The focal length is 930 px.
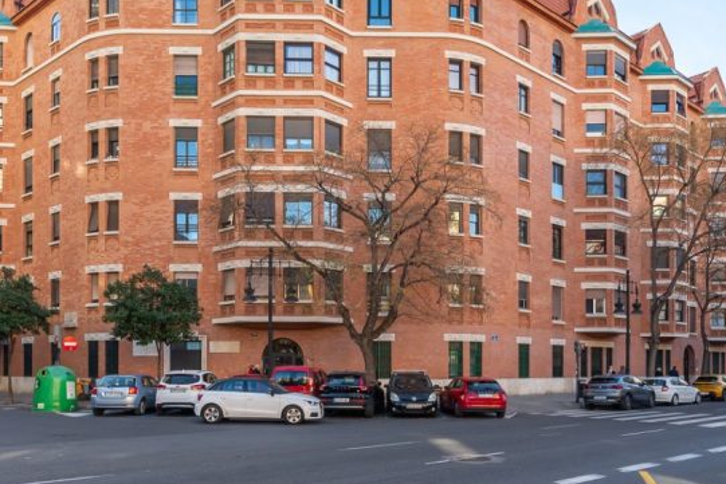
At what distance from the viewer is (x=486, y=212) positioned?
140 ft

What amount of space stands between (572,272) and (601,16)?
14.9 m

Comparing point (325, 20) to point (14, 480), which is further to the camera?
point (325, 20)

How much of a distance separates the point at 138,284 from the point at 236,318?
4224 millimetres

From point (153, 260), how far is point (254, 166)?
6.59 m

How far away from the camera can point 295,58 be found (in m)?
39.7

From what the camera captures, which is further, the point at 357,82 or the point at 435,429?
the point at 357,82

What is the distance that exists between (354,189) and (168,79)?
10989 millimetres

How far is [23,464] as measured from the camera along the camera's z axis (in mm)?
16632

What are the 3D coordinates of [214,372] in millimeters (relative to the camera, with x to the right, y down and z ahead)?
(-6217, 5438, 39986)

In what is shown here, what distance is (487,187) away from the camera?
39706mm

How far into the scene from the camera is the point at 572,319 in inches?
1926

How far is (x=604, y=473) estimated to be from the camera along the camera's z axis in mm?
14830

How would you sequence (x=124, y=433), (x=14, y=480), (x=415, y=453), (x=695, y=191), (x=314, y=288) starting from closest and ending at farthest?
(x=14, y=480) < (x=415, y=453) < (x=124, y=433) < (x=314, y=288) < (x=695, y=191)

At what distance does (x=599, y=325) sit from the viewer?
4899 cm

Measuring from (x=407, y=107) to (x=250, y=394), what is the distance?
60.1ft

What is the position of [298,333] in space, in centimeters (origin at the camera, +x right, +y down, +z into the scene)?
(-273, 389, 4049)

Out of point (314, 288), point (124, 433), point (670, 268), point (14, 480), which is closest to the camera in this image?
point (14, 480)

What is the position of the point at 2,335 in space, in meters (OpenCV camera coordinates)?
(-15.86, 4.09, 42.52)

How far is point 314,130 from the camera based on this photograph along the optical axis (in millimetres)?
39230

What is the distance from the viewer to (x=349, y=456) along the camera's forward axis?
57.6 feet

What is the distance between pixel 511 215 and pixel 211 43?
1615cm

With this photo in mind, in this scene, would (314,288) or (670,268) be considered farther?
(670,268)
